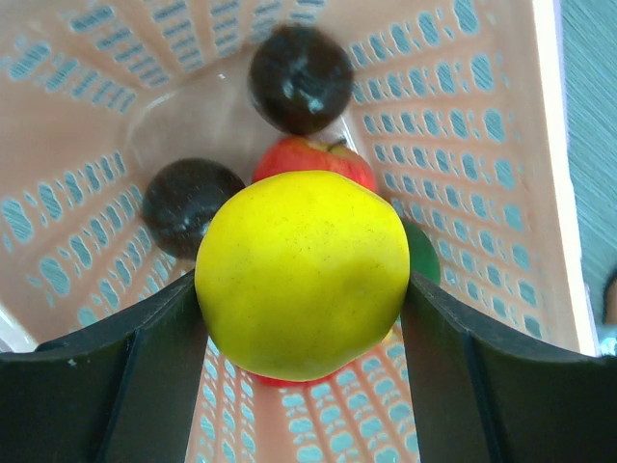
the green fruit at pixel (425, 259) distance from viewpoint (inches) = 9
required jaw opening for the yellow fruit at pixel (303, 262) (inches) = 3
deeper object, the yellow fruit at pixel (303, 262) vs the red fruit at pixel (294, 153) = red fruit
